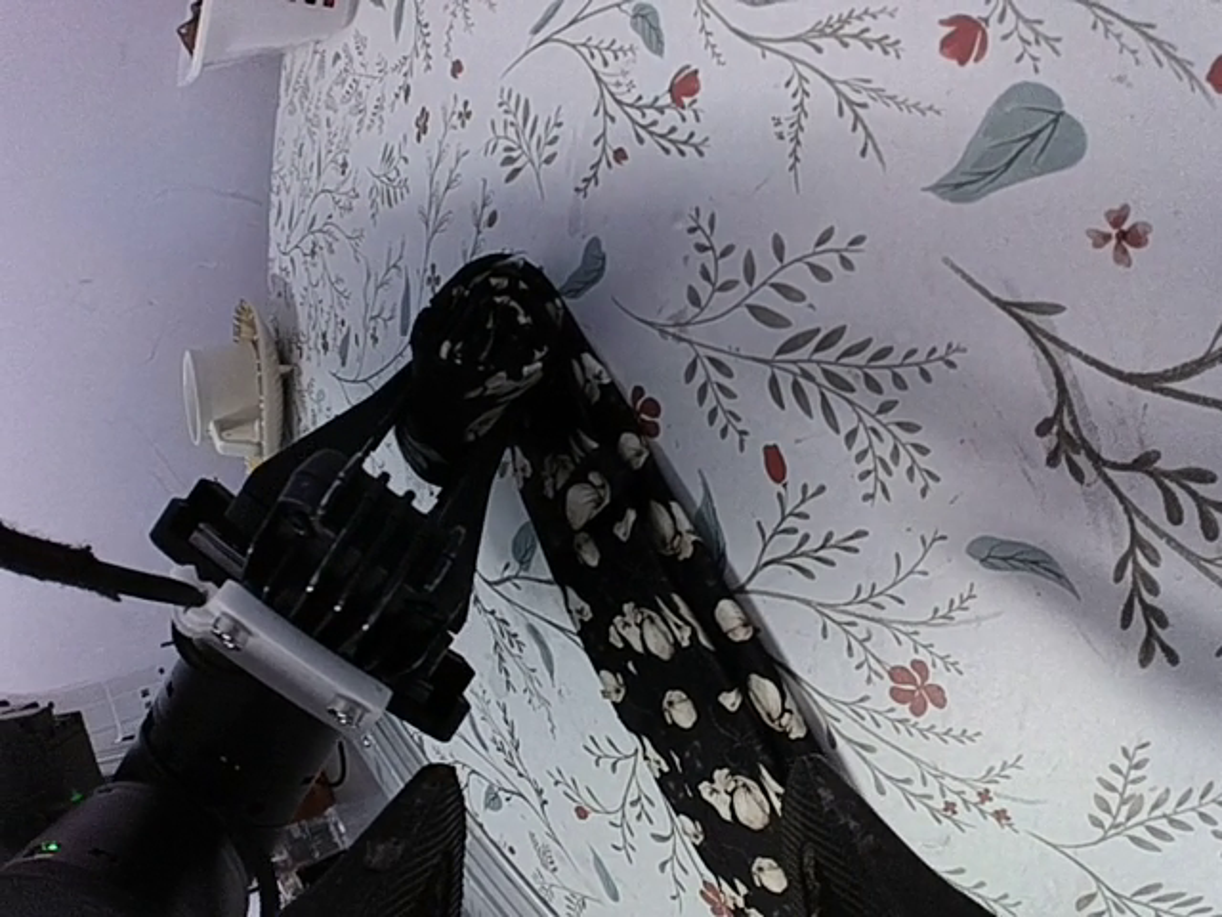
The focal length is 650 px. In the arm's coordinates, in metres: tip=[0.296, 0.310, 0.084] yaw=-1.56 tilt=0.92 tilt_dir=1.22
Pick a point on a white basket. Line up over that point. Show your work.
White basket: pixel (239, 29)
Going straight down, the gripper lands at: (864, 645)
Gap right in the image ≈ -0.326 m
Gap up in the image ≈ 0.281 m
Image right, in the arm's axes = (cos(yaw), sin(yaw)) = (cos(-1.56), sin(-1.56)) = (0.011, -1.000)
Image up, in the arm's axes = (-sin(yaw), cos(yaw)) = (1.000, 0.011)
Move = gap right * image right + gap up * image up = -0.326 * (0.011, -1.000) + 0.281 * (1.000, 0.011) = (0.277, 0.329) m
Target = tip + move = (0.296, 0.310) + (0.277, 0.329) = (0.573, 0.639) m
Distance to move = sqrt(0.277^2 + 0.329^2) = 0.430 m
Already lined up (within 0.02 m)? 0.430 >= 0.02, so no
